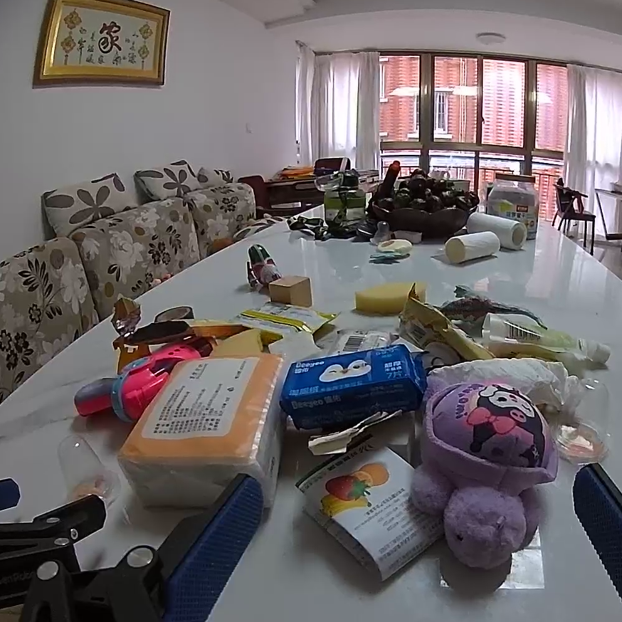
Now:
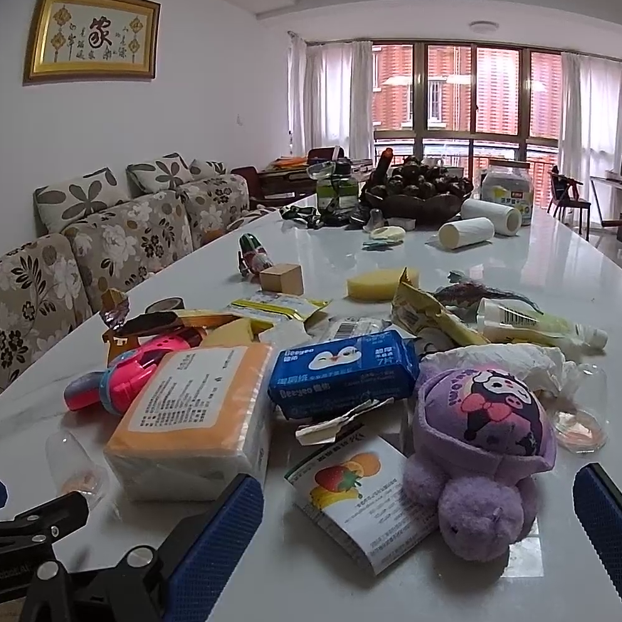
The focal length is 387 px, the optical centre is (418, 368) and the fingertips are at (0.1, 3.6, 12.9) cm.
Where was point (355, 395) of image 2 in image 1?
[365, 407]
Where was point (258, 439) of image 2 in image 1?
[269, 447]
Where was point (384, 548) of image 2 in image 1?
[392, 555]
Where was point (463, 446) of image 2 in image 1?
[468, 458]
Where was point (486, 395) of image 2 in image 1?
[492, 409]
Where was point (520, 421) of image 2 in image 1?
[524, 434]
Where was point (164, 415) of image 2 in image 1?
[178, 423]
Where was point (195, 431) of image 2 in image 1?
[209, 440]
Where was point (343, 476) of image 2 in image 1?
[353, 485]
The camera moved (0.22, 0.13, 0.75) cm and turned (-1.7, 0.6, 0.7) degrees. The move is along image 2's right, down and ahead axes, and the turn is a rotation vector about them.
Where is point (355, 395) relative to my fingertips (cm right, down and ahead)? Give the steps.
Same point in image 1: (365, 407)
Lens distortion: small
With the camera's turn undone = (365, 407) rotated by (1.7, -0.6, -0.7) degrees = (361, 396)
Disparity in x = 361 − 355 = 6 px, too small to triangulate
Depth by eye ≈ 21.1 cm
Right of the camera = (x − centre x) × depth / focal length = (355 − 418) × 21.1 / 387 = -3.4 cm
Down from the camera = (y − centre y) × depth / focal length = (395 − 368) × 21.1 / 387 = 1.5 cm
From the fingertips = (right, down, depth) − fingertips = (-3.4, 1.5, 21.1) − (0.1, 3.6, 12.9) = (-3.5, -2.1, 8.2) cm
Would closing now pinch that exact spot? no
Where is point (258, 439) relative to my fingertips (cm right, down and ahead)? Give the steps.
Same point in image 1: (269, 447)
Lens distortion: too large to triangulate
Depth by eye ≈ 18.8 cm
Right of the camera ≈ -8.4 cm
Down from the camera ≈ 3.7 cm
From the fingertips = (right, down, depth) − fingertips = (-8.4, 3.7, 18.8) − (0.1, 3.6, 12.9) = (-8.5, 0.1, 5.9) cm
Would closing now pinch that exact spot? no
